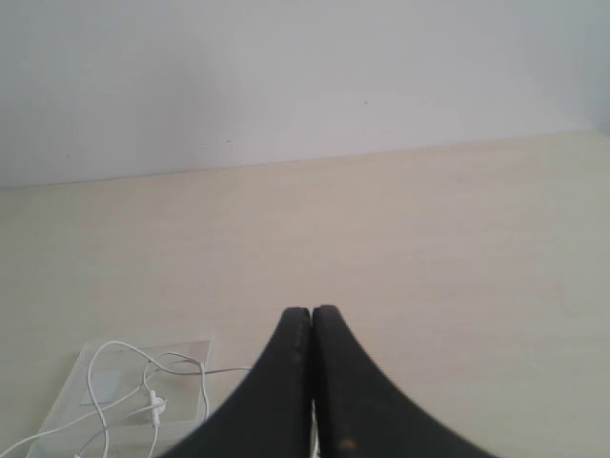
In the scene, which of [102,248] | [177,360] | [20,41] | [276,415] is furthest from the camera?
[20,41]

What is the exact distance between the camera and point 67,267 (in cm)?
52.5

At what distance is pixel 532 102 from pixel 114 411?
2.112 ft

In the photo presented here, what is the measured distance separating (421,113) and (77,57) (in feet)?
1.578

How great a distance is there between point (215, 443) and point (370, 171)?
0.612m

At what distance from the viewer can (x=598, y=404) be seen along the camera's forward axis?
312 millimetres

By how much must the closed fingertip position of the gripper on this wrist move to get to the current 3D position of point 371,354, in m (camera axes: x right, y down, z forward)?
(0.051, 0.079, 0.248)

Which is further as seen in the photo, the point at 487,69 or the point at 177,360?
the point at 487,69

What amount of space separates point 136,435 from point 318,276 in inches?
8.22

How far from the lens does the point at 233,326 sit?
0.413 meters

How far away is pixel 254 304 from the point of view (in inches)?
17.14

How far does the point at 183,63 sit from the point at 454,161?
1.301 ft

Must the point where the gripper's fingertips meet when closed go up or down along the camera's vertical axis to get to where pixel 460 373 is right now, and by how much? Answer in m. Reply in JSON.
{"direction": "down", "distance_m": 0.085}

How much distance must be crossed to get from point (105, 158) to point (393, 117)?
17.20 inches

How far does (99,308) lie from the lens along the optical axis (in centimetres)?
45.7

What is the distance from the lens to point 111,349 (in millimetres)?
405

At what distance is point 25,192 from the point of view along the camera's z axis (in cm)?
72.2

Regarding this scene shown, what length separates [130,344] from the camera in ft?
1.336

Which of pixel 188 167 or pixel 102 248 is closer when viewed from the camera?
pixel 102 248

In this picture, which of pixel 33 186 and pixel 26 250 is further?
pixel 33 186

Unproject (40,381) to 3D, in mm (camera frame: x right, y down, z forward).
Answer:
(-212, 137, 382)

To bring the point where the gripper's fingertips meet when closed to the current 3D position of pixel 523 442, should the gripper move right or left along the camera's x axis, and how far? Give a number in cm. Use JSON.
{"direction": "right", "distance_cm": 13.5}

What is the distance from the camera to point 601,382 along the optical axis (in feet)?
1.069

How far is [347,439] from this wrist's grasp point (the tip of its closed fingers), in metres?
0.056

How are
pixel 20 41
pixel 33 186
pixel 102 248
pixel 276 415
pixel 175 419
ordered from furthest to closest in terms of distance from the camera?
pixel 33 186, pixel 20 41, pixel 102 248, pixel 175 419, pixel 276 415

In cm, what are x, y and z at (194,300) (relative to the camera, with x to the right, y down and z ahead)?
(-10.4, 8.6, 45.2)

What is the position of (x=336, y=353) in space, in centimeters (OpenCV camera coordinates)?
(0.6, 2.8, 9.1)
